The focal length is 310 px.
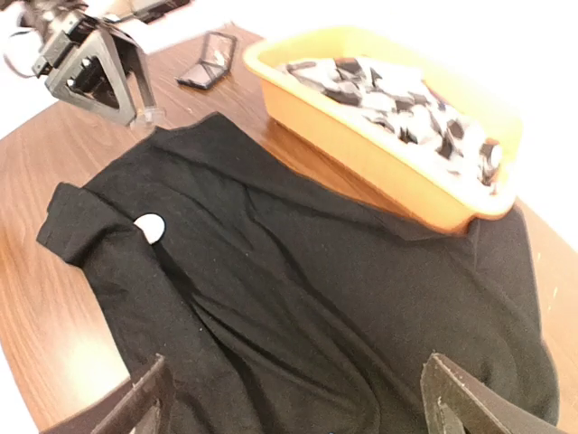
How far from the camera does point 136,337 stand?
25.7 centimetres

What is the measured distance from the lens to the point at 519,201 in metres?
0.41

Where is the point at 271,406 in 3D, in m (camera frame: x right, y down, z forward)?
(-0.020, 0.169, 0.235)

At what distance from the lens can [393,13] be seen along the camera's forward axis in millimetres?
441

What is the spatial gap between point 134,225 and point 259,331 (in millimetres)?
178

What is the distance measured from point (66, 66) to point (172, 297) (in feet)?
0.71

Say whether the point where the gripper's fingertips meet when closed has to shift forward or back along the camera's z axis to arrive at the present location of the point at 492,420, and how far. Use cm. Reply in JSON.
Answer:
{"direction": "back", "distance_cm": 4.3}

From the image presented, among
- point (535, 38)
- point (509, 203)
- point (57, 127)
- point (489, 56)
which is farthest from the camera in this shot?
point (57, 127)

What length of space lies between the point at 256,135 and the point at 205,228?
6.67 inches

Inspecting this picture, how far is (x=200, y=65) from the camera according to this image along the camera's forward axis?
527 mm

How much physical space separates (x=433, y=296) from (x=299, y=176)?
21.3 centimetres

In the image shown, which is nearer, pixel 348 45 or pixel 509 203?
pixel 509 203

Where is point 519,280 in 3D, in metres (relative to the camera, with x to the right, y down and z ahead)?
(0.294, 0.085, 0.317)

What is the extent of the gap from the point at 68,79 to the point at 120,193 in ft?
0.64

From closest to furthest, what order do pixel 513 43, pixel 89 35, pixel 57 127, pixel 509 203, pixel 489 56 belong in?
pixel 89 35 < pixel 509 203 < pixel 513 43 < pixel 489 56 < pixel 57 127

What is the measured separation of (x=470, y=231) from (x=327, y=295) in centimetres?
20.1

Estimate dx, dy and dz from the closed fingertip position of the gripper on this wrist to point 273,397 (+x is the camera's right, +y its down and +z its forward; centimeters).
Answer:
(-2.0, 10.8, 14.8)

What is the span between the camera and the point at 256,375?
9.82 inches

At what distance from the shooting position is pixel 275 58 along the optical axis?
40.2cm

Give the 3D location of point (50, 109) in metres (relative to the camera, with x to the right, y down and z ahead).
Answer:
(-0.492, -0.212, 0.459)

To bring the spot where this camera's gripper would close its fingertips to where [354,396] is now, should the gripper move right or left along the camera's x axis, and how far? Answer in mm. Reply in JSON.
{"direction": "right", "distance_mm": 54}

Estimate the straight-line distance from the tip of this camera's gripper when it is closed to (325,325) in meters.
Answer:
0.19

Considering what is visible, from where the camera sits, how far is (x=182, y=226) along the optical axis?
1.083ft

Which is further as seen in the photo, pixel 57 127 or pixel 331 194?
pixel 57 127

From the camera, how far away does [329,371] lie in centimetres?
25.5

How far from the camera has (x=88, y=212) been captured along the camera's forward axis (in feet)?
1.00
